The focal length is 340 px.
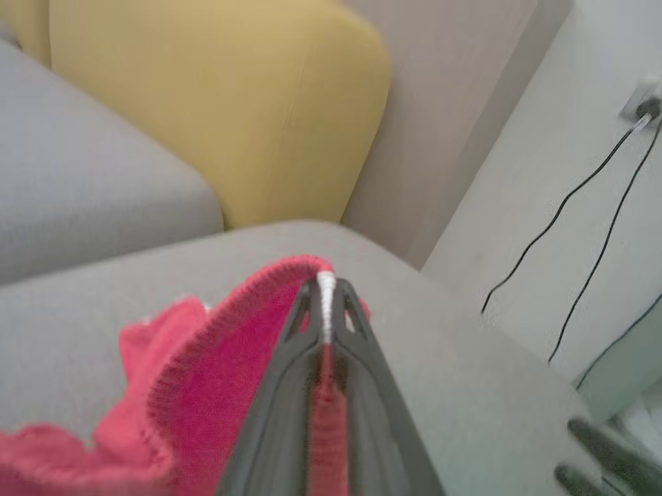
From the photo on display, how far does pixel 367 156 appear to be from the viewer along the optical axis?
0.823 m

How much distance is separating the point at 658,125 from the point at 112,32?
4.123 ft

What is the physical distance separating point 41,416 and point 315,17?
23.79 inches

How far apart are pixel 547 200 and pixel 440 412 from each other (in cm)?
74.8

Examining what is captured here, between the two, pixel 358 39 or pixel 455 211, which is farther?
pixel 455 211

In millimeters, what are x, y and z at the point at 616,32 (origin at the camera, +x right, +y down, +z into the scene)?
(587, -444, 688)

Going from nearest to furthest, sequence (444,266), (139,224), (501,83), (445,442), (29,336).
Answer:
(29,336) < (445,442) < (139,224) < (501,83) < (444,266)

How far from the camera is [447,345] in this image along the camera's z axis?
37.2cm

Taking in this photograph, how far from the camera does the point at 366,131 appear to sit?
72.5 cm

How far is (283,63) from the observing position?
54.9 cm

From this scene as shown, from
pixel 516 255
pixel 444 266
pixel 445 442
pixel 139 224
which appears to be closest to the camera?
pixel 445 442

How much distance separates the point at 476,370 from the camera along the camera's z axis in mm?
354

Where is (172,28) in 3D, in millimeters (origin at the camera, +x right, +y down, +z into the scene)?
(-322, -448, 685)

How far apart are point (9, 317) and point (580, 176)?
999 mm

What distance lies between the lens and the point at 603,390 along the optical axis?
74.5cm

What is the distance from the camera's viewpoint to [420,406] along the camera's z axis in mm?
280

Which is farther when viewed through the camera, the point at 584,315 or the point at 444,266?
the point at 444,266

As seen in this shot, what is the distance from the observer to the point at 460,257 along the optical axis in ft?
3.249

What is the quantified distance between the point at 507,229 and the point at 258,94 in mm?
709

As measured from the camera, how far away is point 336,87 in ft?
1.928

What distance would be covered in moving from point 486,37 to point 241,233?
0.581 m

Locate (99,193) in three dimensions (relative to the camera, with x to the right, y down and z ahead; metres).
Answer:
(-0.320, -0.076, 0.458)

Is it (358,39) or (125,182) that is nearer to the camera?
(125,182)
